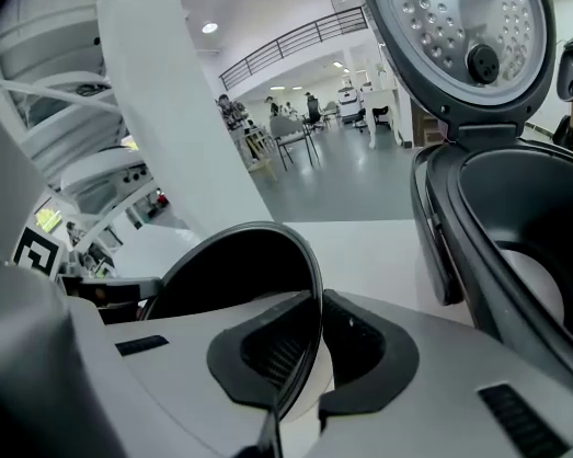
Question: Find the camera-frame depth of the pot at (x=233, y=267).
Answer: 19.5 cm

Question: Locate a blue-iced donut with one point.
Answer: Can't see any blue-iced donut

